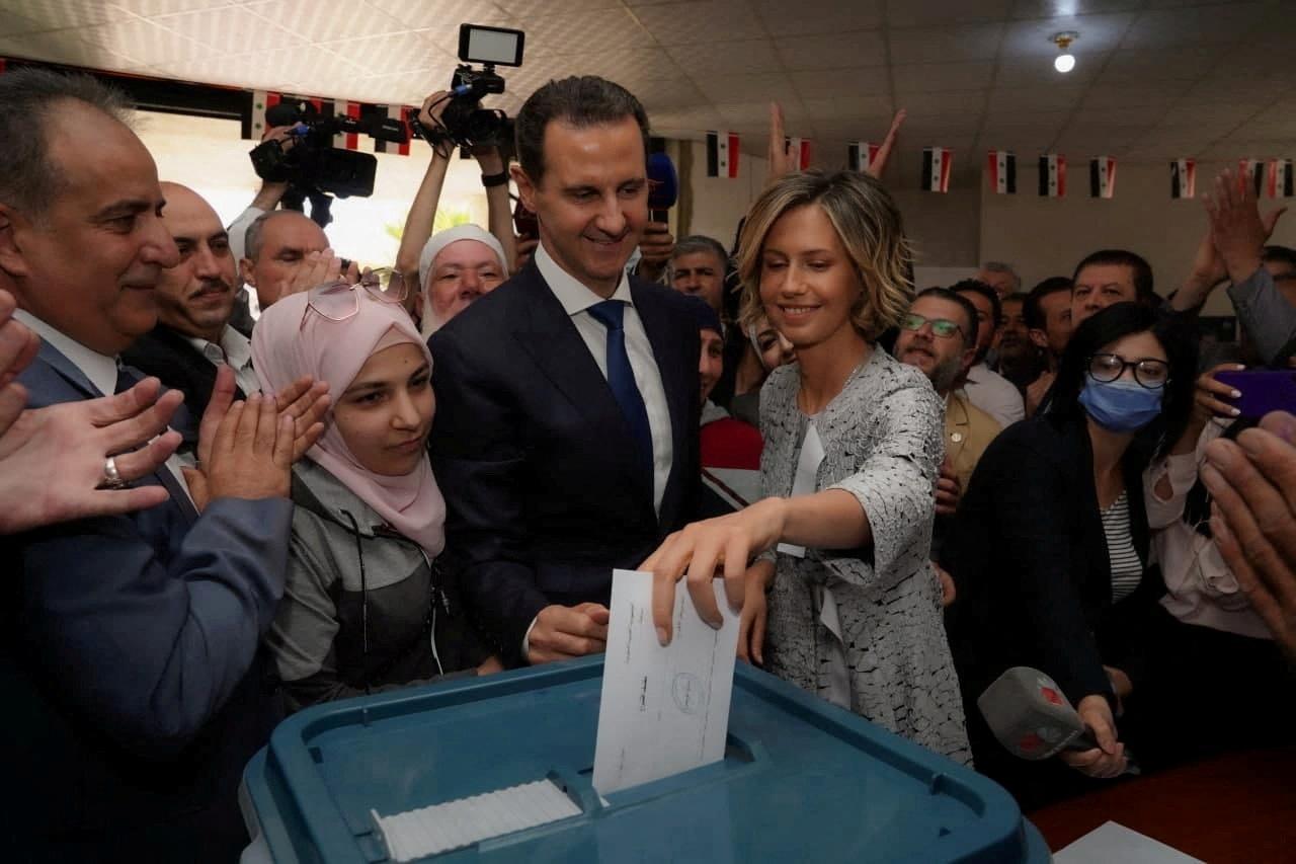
Can you tell me which is farther away, the woman with blonde hair located at [836, 472] or the woman wearing blue face mask?
woman wearing blue face mask
Give me the range from the camera to the eyeglasses located at [351, 295]. Answer in meters.
1.64
How far is the video camera located at [320, 151] from where the picture was taken? Answer in meters.
3.26
Which one is closer to the lens, the spot at [606, 249] or the spot at [1122, 473], in this image?
spot at [606, 249]
